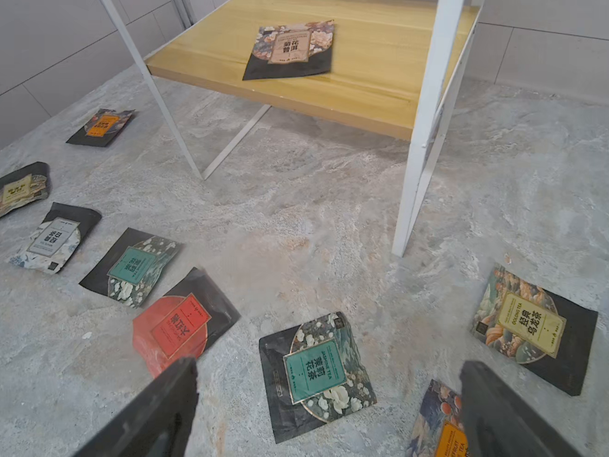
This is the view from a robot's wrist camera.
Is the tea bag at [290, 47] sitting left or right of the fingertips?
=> left
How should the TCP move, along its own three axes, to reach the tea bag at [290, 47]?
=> left 3.8 centimetres, up 7.2 centimetres and forward 27.2 centimetres
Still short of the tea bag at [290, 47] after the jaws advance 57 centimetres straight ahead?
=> no
